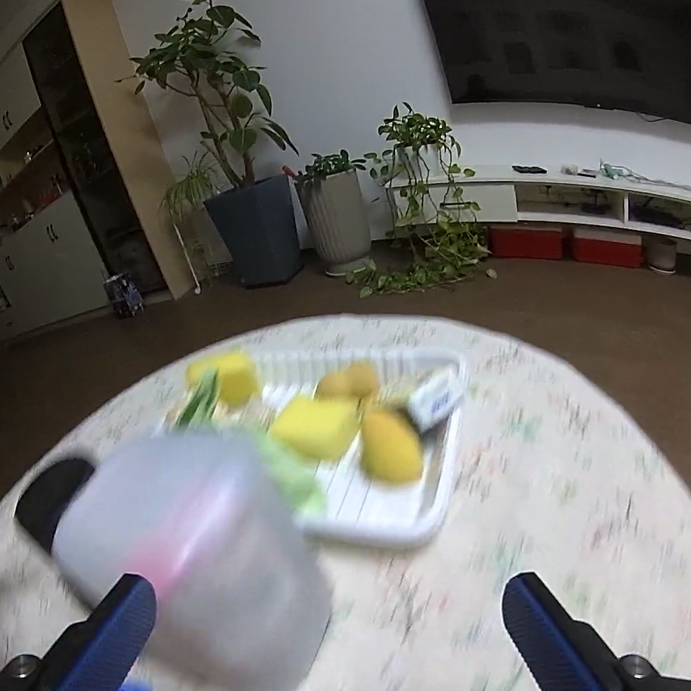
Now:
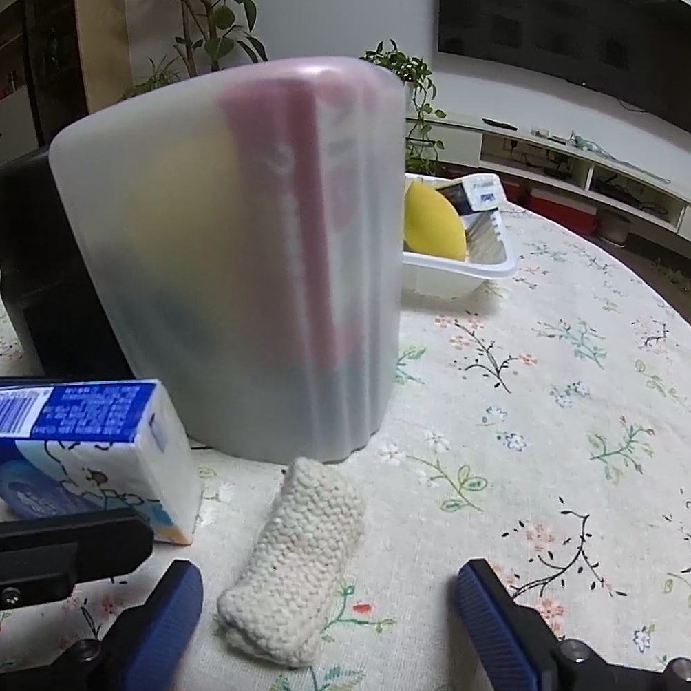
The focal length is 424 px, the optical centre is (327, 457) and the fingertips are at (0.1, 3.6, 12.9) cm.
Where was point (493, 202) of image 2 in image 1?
[447, 405]
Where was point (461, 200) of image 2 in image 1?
[417, 417]
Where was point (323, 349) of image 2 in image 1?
[234, 675]
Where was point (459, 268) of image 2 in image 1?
[389, 536]
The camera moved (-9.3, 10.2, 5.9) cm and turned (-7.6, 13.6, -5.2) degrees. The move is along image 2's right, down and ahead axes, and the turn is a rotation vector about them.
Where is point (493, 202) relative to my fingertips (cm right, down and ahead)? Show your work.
In image 1: (447, 405)
Lens distortion: too large to triangulate
Depth by eye ~ 23.4 cm
Right of the camera ~ 11.3 cm
Down from the camera ~ -17.4 cm
Offset = (right, down, depth) - fingertips = (11.3, -17.4, 23.4) - (0.1, 3.6, 12.9) = (11.2, -21.0, 10.5) cm
Would the fingertips close on that exact spot? no
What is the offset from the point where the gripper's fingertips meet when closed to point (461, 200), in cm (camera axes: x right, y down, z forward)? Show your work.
In image 1: (417, 417)
Lens distortion: too large to triangulate
Depth by eye ~ 22.5 cm
Right of the camera ~ 8.6 cm
Down from the camera ~ -16.5 cm
Offset = (right, down, depth) - fingertips = (8.6, -16.5, 22.5) - (0.1, 3.6, 12.9) = (8.5, -20.1, 9.6) cm
Would the fingertips close on that exact spot? no
